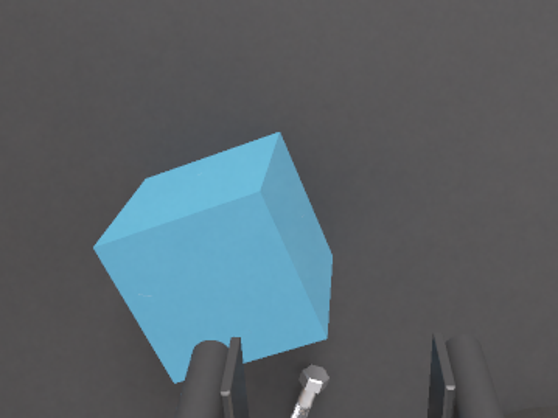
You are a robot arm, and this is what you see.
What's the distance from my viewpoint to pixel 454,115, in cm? Close to 16.9 cm.
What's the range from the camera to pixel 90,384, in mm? About 219 mm from the camera.
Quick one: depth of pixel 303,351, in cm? Around 20.6 cm.
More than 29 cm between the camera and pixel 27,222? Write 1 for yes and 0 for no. 0
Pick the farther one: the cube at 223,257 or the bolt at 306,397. That would be the bolt.
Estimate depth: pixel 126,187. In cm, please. 18.8 cm from the camera.
